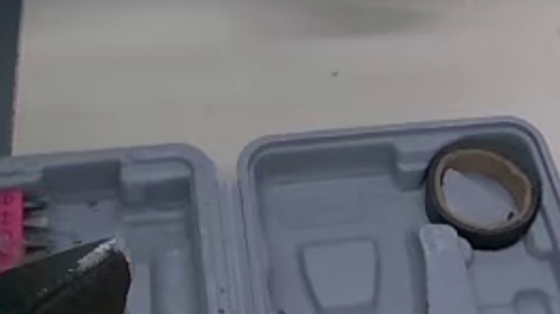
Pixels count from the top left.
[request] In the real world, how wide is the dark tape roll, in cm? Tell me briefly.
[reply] Somewhere near 4.4 centimeters.
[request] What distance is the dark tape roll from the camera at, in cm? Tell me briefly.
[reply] Depth: 32.5 centimeters.
